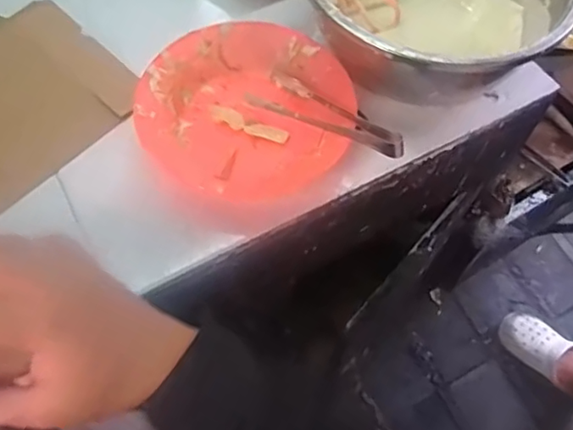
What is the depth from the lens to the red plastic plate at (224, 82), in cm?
59.4
